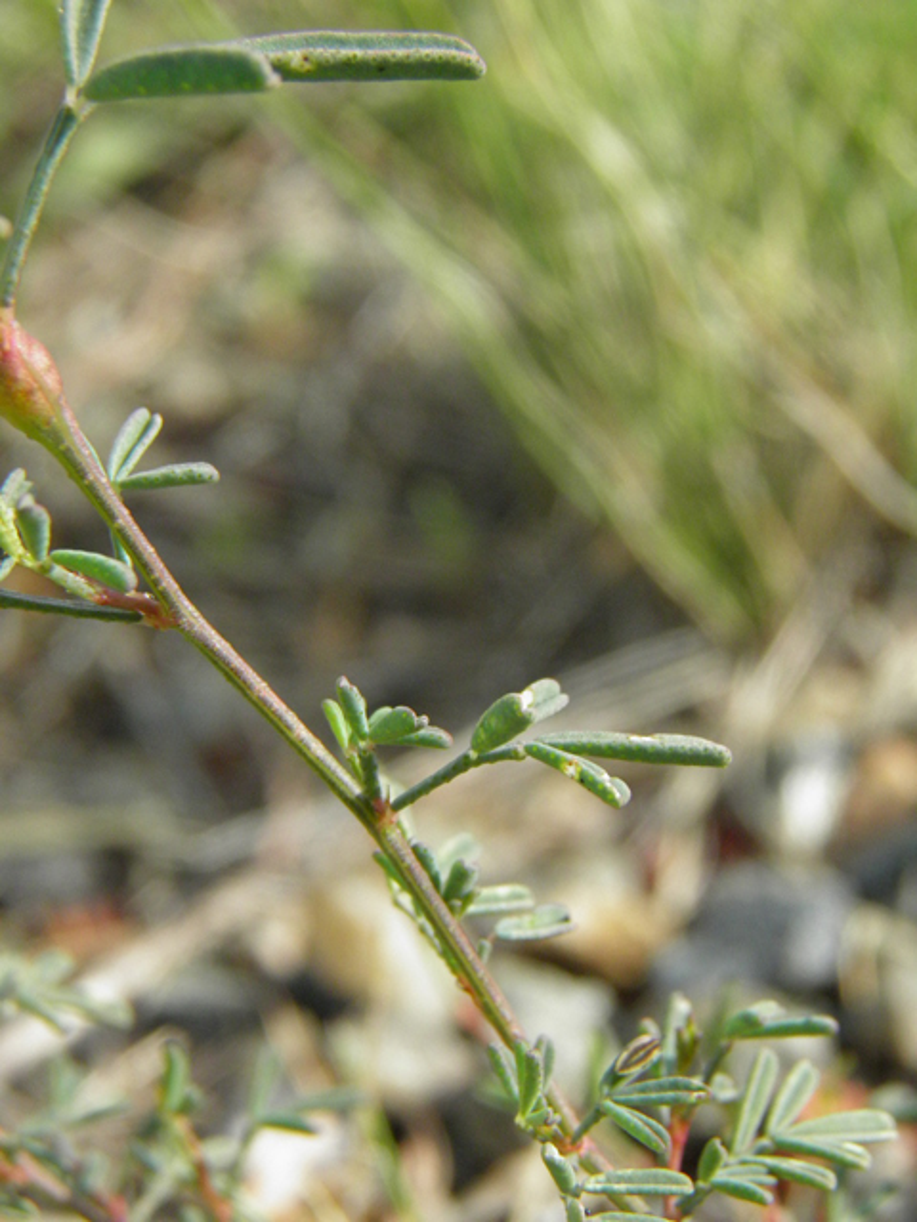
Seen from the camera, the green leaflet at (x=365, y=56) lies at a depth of eight centimetres.
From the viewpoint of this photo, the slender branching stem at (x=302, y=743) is nine centimetres away.
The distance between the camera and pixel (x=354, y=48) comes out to eight centimetres.
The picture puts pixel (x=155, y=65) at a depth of eight centimetres.
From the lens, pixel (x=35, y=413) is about eight centimetres away.
